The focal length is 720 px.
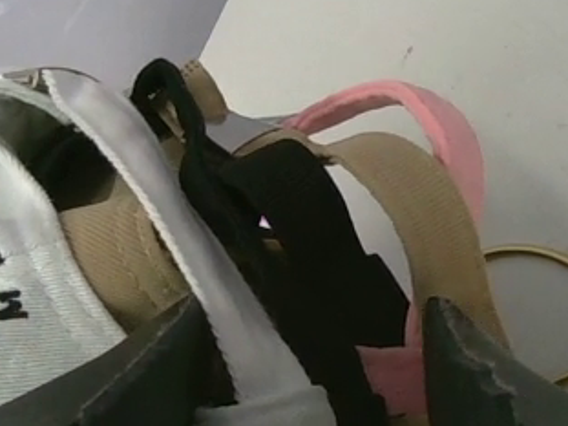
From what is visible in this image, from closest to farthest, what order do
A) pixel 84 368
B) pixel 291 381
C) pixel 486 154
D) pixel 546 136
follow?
1. pixel 84 368
2. pixel 291 381
3. pixel 546 136
4. pixel 486 154

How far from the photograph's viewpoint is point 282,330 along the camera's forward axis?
5.39 inches

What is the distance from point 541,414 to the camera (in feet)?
0.270

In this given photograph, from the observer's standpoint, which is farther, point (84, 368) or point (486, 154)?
point (486, 154)

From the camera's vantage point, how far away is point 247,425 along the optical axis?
122 mm

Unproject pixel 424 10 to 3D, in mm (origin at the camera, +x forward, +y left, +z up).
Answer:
(401, -80, 115)

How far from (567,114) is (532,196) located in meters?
0.040

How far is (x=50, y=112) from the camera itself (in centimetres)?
16.6

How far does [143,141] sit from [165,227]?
2.1cm

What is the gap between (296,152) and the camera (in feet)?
0.489

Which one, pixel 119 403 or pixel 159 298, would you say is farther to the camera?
pixel 159 298

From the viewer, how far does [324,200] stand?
149 mm

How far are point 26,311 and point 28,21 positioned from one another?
1.691 ft

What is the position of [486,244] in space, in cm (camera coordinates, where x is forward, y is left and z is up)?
(34.0, -9.9, -1.5)

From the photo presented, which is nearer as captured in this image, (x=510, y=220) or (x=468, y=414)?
(x=468, y=414)

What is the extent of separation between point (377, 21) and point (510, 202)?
0.157 metres

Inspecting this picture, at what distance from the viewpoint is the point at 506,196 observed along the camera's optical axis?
33.4 cm

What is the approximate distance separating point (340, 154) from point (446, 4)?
0.877 feet

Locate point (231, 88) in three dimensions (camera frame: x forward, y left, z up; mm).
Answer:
(559, 40, 95)

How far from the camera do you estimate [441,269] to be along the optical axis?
0.139 metres

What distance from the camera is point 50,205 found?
0.149m

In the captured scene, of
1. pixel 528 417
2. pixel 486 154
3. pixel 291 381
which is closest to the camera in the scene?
pixel 528 417

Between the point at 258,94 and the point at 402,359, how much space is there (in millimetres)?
404
